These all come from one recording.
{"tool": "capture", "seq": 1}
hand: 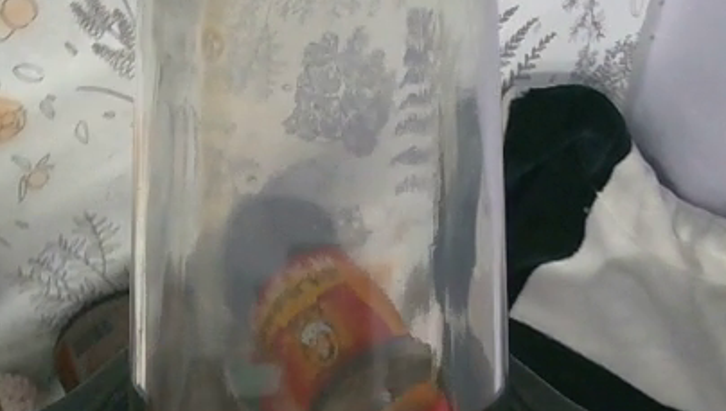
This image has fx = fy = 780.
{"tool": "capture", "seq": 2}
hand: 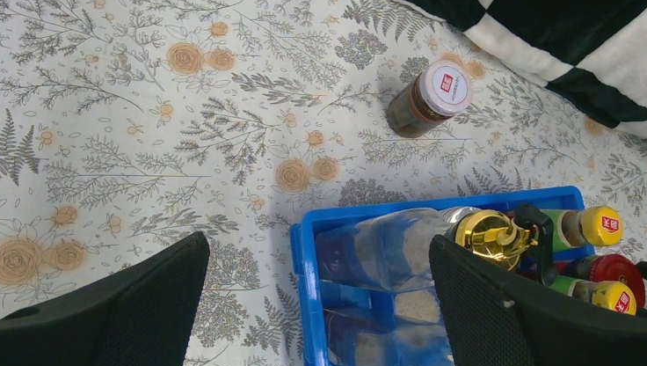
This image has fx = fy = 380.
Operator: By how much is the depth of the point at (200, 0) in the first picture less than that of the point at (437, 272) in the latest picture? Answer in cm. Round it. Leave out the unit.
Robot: 2
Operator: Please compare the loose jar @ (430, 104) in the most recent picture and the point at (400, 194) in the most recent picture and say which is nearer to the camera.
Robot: loose jar @ (430, 104) in the most recent picture
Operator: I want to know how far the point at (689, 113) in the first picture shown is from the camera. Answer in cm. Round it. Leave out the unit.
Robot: 47
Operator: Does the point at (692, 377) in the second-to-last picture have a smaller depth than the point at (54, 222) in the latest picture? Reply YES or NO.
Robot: NO
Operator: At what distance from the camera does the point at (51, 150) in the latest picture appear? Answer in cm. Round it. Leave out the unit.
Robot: 38
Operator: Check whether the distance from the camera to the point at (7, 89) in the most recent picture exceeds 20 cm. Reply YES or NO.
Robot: YES
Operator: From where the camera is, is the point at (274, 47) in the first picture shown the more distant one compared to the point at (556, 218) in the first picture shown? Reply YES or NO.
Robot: NO
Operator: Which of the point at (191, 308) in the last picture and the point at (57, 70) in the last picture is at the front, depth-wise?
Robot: point at (191, 308) in the last picture
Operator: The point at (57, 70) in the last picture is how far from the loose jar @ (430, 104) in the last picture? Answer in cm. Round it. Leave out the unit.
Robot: 39
